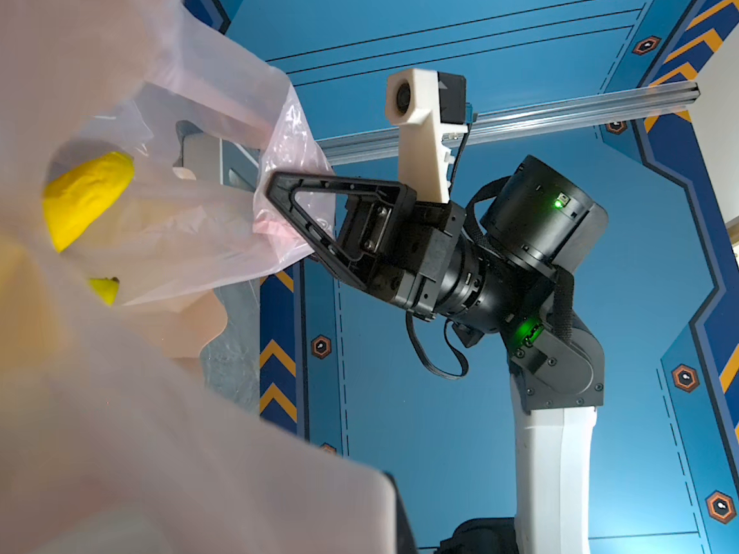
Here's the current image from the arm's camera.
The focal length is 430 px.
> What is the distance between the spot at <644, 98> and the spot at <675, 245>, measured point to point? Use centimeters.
That's roughly 29.8 cm.
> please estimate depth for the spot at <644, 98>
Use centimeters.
Close to 88.4 cm.
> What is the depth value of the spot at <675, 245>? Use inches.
Depth: 33.1 in.
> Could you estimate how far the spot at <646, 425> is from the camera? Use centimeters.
The depth is 78.3 cm.
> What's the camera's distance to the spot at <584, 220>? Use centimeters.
It's roughly 28.9 cm from the lens.
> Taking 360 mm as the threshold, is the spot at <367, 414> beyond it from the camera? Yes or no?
yes
